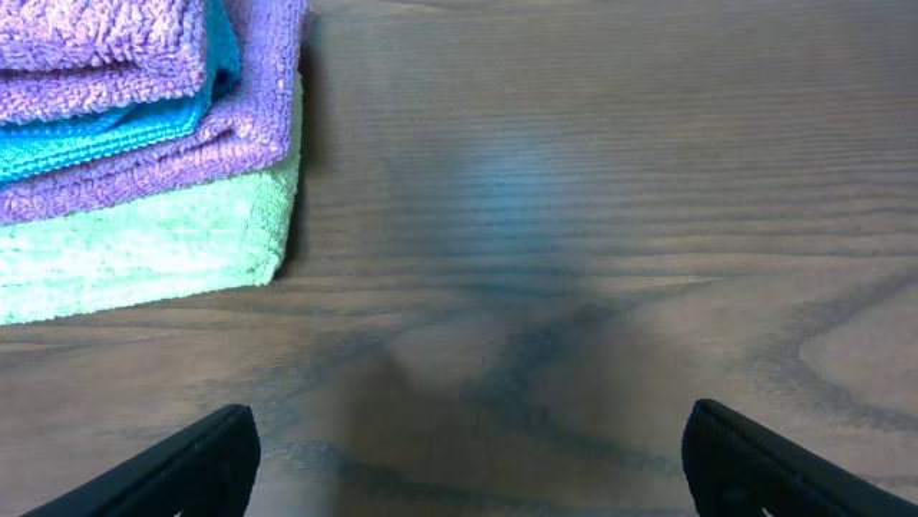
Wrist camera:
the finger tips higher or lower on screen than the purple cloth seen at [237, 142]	Lower.
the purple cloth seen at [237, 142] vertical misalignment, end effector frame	3.6 centimeters up.
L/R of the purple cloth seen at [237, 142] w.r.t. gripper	Left.
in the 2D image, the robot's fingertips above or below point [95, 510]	Above.
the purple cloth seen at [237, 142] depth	17.1 centimeters.
